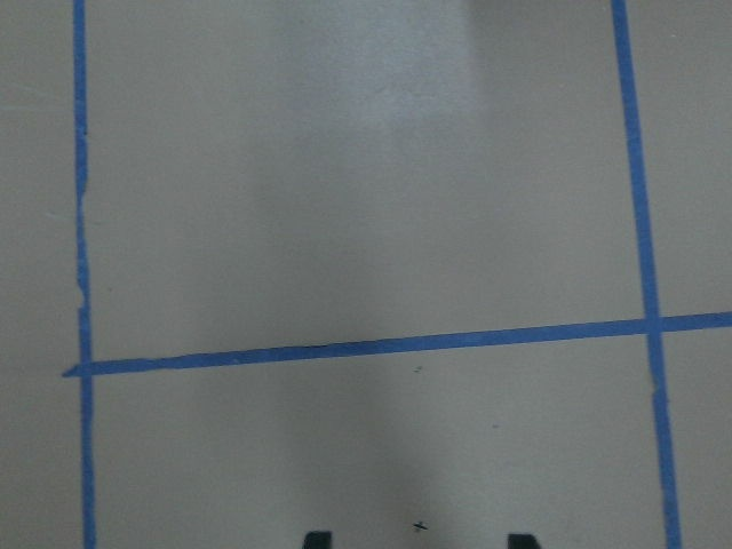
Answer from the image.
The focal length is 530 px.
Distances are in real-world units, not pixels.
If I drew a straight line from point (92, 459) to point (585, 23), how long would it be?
47.0 cm

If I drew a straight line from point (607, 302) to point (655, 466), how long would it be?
11.3 cm

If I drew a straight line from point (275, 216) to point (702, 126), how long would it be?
30.4 cm

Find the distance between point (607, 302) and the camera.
36.1 cm

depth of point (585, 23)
37.3 cm

